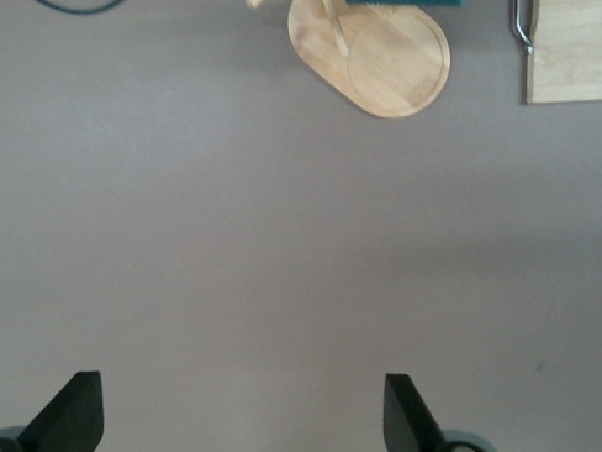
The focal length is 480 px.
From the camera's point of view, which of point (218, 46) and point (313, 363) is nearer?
point (218, 46)

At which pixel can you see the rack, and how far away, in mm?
(394, 59), 609 mm

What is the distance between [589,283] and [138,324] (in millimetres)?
626

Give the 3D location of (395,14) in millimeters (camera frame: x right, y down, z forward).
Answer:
(117, -264, 599)

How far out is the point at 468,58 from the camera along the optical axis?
24.27 inches

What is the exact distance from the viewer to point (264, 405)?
699 mm

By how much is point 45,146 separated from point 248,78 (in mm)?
298

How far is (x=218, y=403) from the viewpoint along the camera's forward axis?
27.53 inches

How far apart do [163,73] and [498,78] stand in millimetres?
435

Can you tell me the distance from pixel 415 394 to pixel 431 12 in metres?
0.58

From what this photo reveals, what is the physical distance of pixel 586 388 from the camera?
689 mm

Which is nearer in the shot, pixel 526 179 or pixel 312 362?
pixel 526 179

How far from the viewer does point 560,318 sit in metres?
0.67

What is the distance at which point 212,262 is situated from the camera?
26.16 inches

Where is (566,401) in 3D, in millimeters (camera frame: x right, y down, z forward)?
(373, 247, 692)

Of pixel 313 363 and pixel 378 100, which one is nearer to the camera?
pixel 378 100

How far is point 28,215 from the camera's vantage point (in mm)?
656

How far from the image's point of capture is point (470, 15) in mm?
608
